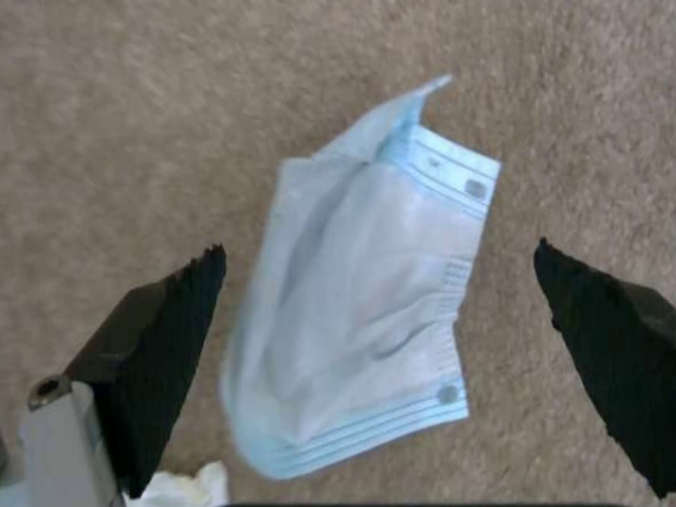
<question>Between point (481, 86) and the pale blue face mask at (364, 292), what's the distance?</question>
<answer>roughly 7.7 cm</answer>
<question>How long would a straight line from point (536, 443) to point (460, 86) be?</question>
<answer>roughly 11.3 cm</answer>
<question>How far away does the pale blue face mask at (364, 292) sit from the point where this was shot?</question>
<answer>roughly 13.8 cm</answer>
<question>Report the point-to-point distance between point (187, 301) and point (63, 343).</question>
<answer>roughly 10.1 cm</answer>
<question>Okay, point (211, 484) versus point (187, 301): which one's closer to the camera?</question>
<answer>point (187, 301)</answer>
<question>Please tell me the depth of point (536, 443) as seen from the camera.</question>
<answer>roughly 15.0 cm</answer>
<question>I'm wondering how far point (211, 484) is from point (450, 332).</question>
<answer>roughly 10.8 cm</answer>
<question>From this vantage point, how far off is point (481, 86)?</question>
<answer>roughly 14.6 cm</answer>
